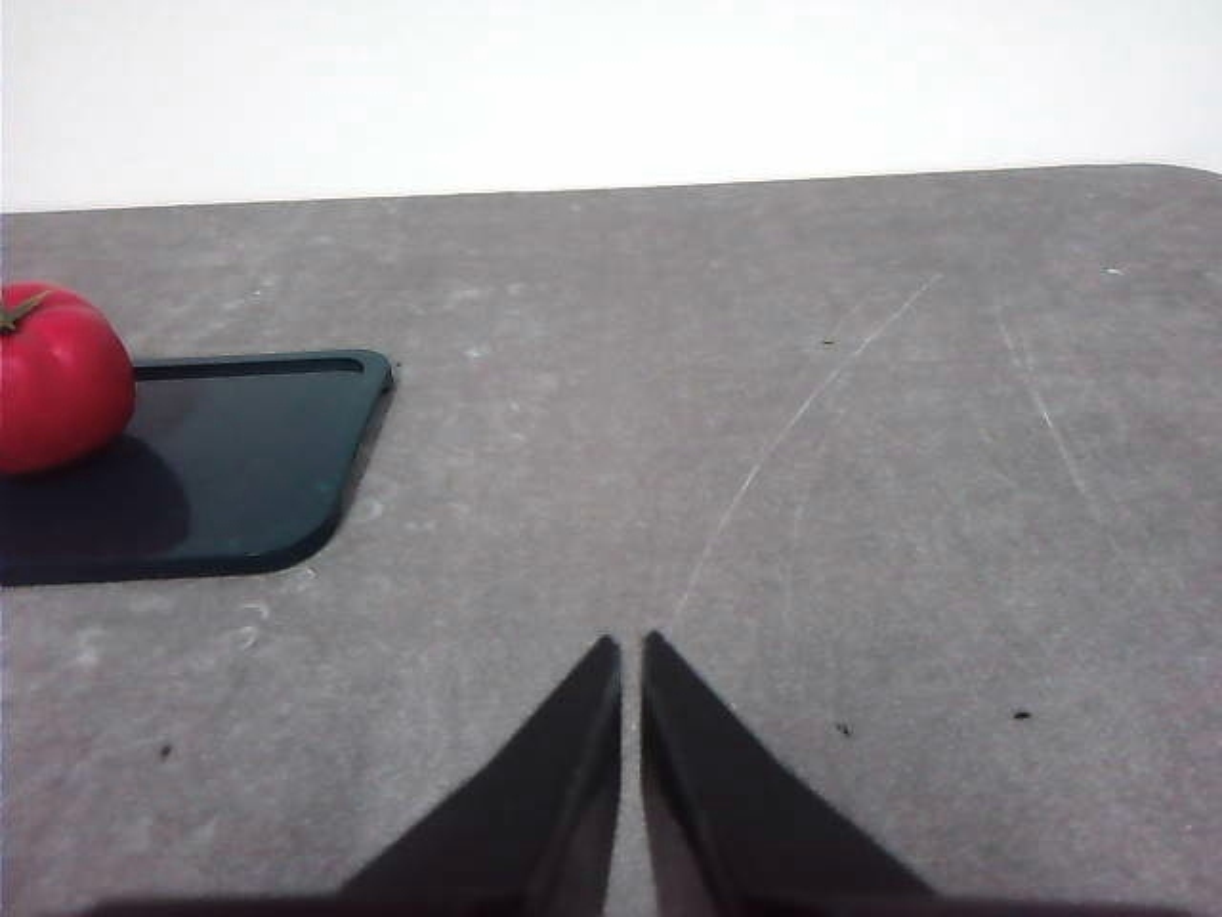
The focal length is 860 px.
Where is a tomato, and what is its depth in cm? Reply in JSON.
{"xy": [65, 363], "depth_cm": 33.5}
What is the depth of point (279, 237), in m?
0.605
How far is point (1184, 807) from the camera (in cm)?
22.6
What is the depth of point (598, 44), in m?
0.620
